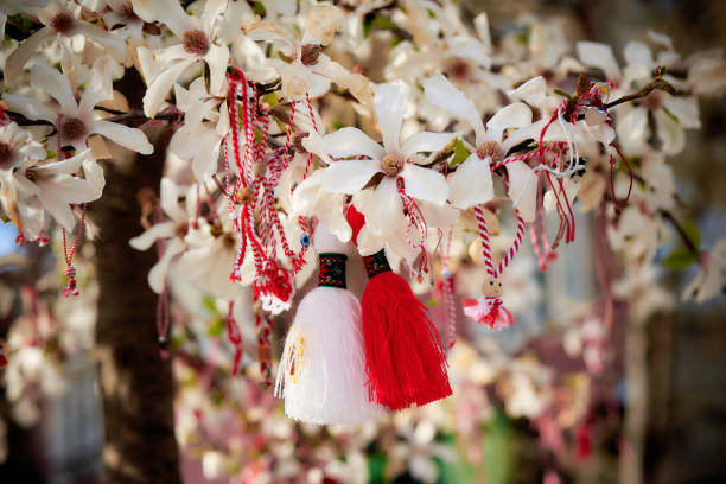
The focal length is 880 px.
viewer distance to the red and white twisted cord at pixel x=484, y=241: 24 inches
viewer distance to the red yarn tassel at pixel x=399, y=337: 23 inches
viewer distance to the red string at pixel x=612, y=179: 25 inches
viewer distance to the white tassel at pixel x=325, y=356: 23 inches
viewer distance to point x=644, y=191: 32 inches
